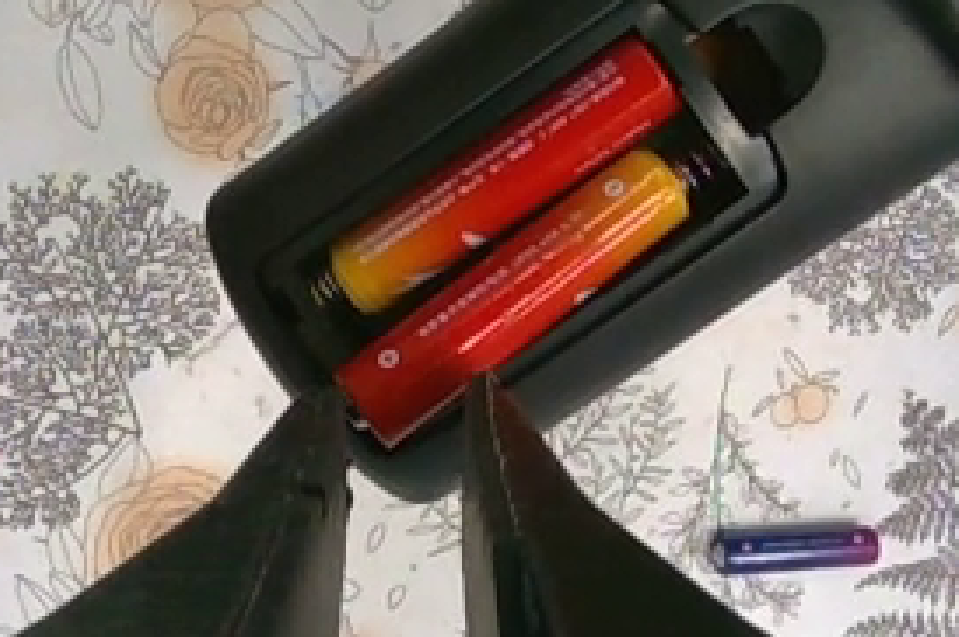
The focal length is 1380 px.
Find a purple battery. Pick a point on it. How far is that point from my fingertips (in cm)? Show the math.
Where the fingertips would meet: pixel (405, 416), depth: about 14.9 cm
Purple battery: pixel (785, 547), depth: about 34.6 cm
Ahead = object depth - fingertip depth = 34.6 - 14.9 = 19.7 cm
Right of the fingertips: about 9.4 cm
Down from the fingertips: about 5.8 cm
Total distance = sqrt(ahead^2 + right^2 + down^2) = sqrt(19.7^2 + 9.4^2 + 5.8^2) = 22.6 cm
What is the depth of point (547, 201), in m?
0.153
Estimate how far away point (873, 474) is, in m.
0.360
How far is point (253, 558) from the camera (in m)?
0.095
